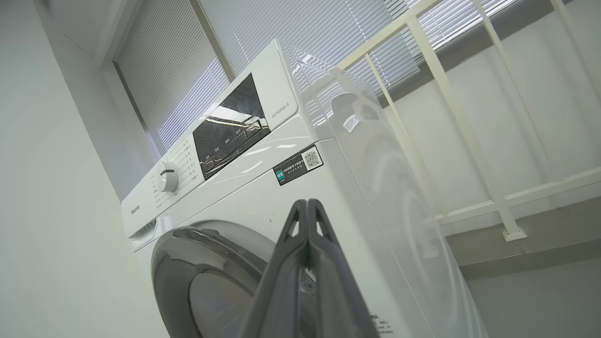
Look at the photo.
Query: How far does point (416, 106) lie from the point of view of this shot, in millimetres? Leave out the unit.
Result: 1029
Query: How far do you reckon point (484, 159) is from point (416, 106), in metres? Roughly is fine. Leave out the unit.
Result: 0.36
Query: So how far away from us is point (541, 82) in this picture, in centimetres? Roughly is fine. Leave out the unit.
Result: 79
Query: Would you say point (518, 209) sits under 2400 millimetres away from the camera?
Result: yep
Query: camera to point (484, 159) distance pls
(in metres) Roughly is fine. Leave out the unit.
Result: 0.95
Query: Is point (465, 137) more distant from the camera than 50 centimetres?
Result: yep
